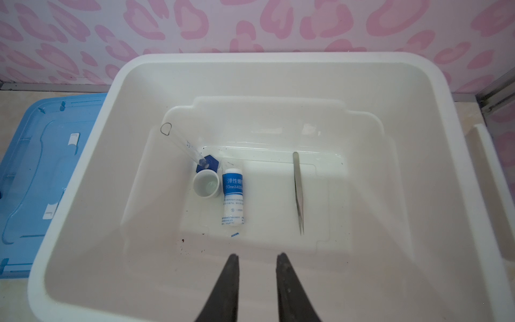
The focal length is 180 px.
To center on the tiny white cup located at (x=206, y=179), the arm must translate left.
With respect to the fingers, the metal tweezers located at (x=299, y=199) is located on the right.
In the gripper's forward direction, the gap from the tips to the tiny white cup located at (x=206, y=179) measures 19.5 cm.
